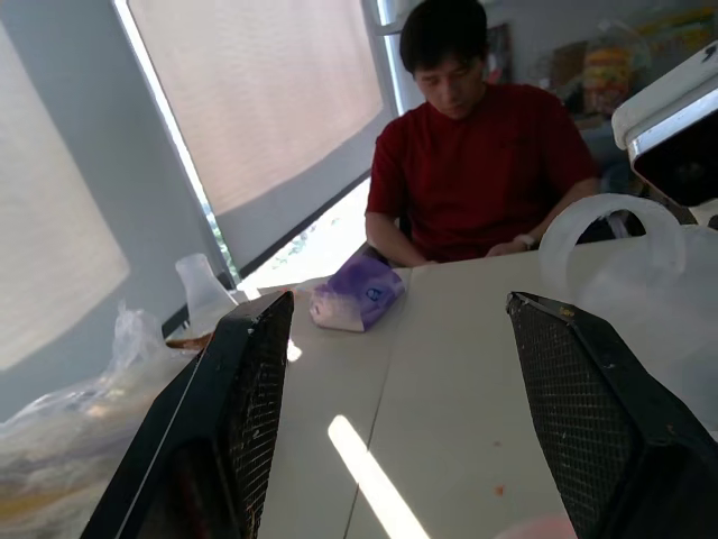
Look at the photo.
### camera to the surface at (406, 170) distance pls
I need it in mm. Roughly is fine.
1116

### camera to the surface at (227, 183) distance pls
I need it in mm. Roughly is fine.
1174

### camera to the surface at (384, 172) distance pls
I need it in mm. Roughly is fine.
1111

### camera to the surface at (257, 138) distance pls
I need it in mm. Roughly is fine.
1272

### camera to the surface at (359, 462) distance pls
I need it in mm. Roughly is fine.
427

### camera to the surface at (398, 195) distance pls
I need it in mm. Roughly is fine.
1122

